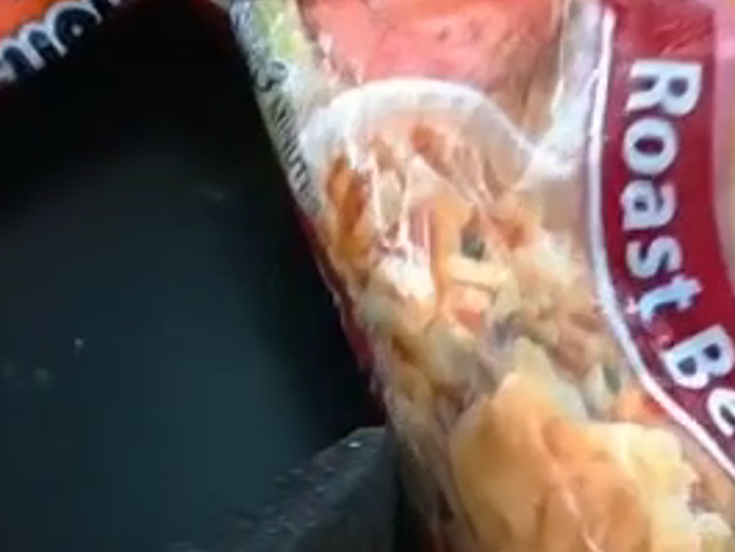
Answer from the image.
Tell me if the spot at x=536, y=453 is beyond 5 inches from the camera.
no

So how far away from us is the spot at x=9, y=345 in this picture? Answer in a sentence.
The camera is separated from the spot at x=9, y=345 by 4.8 inches.

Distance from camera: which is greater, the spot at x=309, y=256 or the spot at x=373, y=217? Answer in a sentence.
Of the spot at x=309, y=256 and the spot at x=373, y=217, the one farther from the camera is the spot at x=309, y=256.

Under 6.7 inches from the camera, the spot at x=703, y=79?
yes

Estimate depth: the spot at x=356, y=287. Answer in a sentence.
The camera sees the spot at x=356, y=287 at a depth of 4.3 inches.

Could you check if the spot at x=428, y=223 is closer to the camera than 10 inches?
yes

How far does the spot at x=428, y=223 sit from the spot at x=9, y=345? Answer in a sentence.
The Euclidean distance from the spot at x=9, y=345 to the spot at x=428, y=223 measures 2.2 inches.

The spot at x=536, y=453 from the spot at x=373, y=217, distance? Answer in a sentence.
The spot at x=536, y=453 and the spot at x=373, y=217 sit about 1.3 inches from each other.

